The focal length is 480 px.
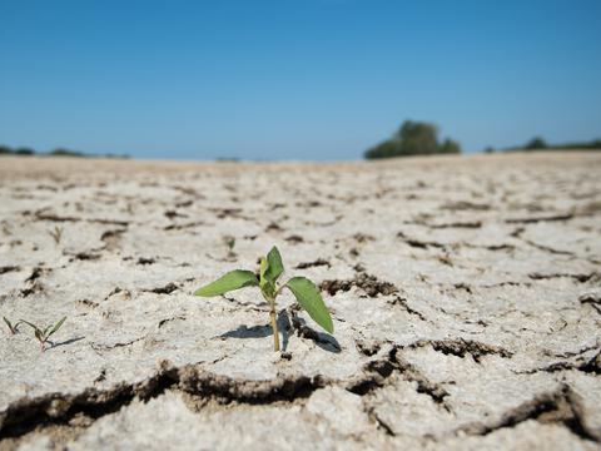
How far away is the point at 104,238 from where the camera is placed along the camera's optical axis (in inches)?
82.4

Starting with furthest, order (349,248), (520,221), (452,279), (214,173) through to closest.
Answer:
(214,173), (520,221), (349,248), (452,279)

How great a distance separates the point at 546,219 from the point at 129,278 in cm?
240

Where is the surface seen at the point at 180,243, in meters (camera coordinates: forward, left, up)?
(2.06, 0.52, -0.08)

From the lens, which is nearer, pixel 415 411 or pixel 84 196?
pixel 415 411

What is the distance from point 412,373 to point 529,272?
987mm

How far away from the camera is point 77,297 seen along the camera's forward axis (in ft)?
4.46

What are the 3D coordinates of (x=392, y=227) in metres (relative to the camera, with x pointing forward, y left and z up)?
(2.52, -0.48, -0.01)

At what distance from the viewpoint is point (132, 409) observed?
2.74 feet

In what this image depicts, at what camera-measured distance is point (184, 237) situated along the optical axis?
2.19m

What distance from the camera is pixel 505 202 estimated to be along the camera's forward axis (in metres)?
3.64

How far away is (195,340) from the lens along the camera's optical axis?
1085 millimetres

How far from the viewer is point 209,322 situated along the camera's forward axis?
47.1 inches

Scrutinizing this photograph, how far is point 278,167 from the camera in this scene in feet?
26.9

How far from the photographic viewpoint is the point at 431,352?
1078 millimetres

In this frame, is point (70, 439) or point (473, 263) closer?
point (70, 439)

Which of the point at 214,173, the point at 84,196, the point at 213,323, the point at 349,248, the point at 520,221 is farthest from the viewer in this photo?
the point at 214,173

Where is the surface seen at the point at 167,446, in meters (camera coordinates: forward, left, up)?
(0.75, 0.21, -0.35)

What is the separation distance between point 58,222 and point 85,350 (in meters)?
1.61

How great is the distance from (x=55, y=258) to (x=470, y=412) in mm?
1498

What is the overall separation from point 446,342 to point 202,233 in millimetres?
1442

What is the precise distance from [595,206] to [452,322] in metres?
2.74

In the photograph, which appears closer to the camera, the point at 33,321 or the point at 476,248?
the point at 33,321
